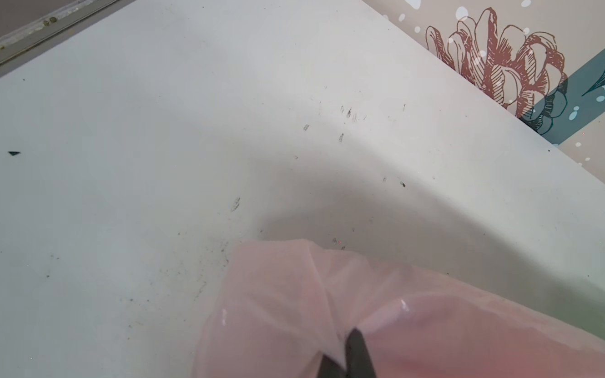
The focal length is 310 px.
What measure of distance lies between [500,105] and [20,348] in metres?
0.616

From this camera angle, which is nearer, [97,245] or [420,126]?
[97,245]

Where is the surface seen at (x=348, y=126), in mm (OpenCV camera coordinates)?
(54, -68, 343)

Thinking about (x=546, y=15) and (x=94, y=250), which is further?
(x=546, y=15)

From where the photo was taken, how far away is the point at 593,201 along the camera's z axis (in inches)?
17.67

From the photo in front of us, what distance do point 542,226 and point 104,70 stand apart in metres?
0.522

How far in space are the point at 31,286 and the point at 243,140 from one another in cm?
16.5

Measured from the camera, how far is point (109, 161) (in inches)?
9.90

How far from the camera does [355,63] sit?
1.282ft

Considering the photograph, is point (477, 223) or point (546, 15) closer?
point (477, 223)

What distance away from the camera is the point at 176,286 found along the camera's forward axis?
23.0cm

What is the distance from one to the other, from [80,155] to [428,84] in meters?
0.410

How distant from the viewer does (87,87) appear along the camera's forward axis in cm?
26.9

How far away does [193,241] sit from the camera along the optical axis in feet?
0.804

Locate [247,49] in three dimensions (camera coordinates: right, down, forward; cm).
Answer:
(-5.9, -14.4, 34.0)

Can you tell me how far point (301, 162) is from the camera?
0.994 ft

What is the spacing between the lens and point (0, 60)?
31.2 cm

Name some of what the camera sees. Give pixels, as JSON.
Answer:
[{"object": "bag", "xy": [451, 353]}]
